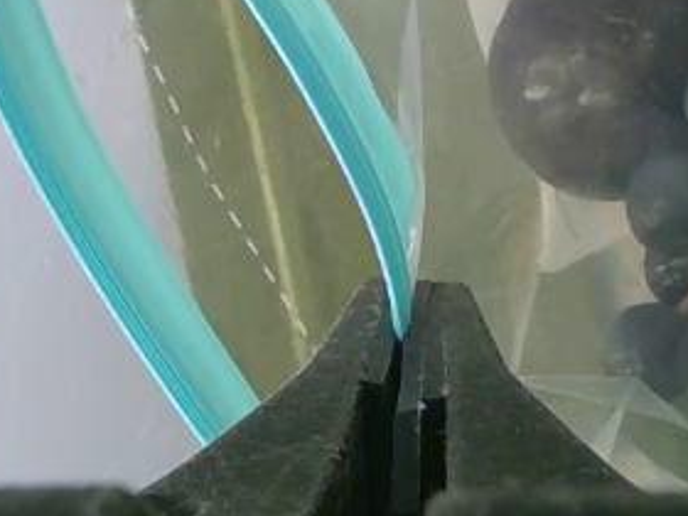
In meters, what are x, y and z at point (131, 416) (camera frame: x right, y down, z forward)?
(-0.149, 0.112, 0.797)

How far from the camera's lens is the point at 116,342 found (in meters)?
0.805

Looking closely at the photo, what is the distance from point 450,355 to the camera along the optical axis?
11.2 cm

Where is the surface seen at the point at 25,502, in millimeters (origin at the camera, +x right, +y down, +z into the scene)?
(-10, 8, 36)

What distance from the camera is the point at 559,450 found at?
0.087 m

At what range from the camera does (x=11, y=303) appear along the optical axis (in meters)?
0.795

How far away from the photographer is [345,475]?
8.6cm

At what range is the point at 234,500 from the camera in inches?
3.10

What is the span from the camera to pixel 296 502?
3.03 inches

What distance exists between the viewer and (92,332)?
80.4 centimetres

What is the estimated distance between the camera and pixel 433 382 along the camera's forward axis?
0.347ft
